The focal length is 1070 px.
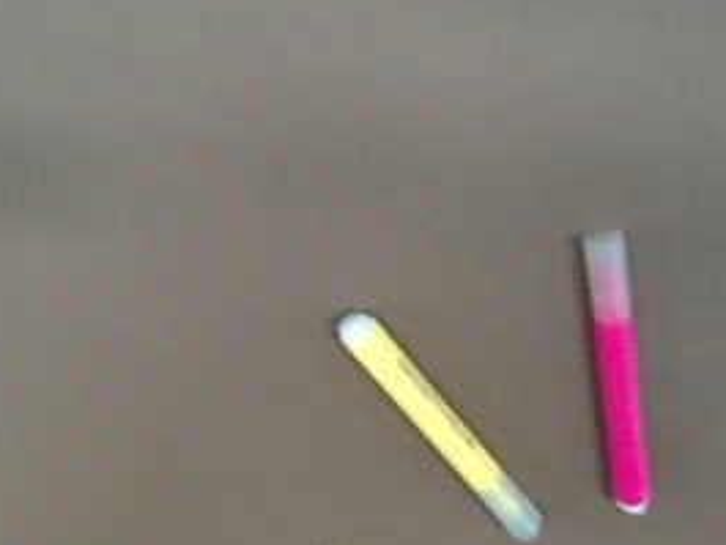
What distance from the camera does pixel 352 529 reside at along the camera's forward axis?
47.2cm

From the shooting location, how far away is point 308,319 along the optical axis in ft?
1.403

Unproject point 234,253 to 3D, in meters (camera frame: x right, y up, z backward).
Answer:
(-0.050, 0.007, -0.414)

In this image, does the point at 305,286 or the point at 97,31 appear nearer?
the point at 97,31

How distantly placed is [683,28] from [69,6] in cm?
22.2

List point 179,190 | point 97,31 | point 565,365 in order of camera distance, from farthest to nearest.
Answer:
point 565,365 > point 179,190 > point 97,31

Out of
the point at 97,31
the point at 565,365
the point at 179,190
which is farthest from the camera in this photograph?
the point at 565,365

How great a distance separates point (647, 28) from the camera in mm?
388

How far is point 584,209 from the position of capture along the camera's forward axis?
0.417 metres

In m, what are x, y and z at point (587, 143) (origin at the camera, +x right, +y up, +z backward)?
(0.086, 0.049, -0.405)

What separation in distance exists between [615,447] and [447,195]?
135 millimetres

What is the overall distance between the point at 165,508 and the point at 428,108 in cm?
20.6

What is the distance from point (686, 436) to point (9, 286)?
29.1 cm

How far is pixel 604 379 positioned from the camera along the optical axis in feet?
1.440

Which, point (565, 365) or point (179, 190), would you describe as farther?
point (565, 365)

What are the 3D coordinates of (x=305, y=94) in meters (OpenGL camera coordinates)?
(-0.021, 0.065, -0.390)

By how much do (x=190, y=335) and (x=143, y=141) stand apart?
0.082 meters

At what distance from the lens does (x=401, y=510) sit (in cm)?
46.9

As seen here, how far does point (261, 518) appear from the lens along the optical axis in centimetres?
46.6

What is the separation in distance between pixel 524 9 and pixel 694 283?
13.6 cm

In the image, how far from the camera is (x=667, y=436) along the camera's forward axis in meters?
0.463

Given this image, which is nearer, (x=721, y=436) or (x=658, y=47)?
(x=658, y=47)

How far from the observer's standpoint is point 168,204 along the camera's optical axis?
404mm
